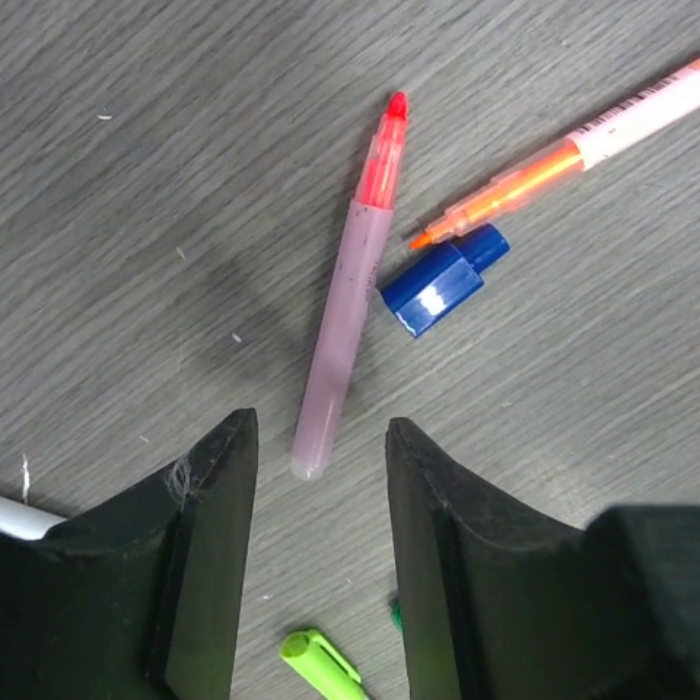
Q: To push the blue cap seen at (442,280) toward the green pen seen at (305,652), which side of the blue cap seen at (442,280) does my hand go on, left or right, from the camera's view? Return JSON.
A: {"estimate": "right"}
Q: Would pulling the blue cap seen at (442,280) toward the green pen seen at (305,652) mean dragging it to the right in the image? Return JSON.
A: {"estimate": "no"}
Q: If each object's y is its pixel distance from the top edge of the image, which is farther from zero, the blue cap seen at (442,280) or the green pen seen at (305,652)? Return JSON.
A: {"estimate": "the green pen"}
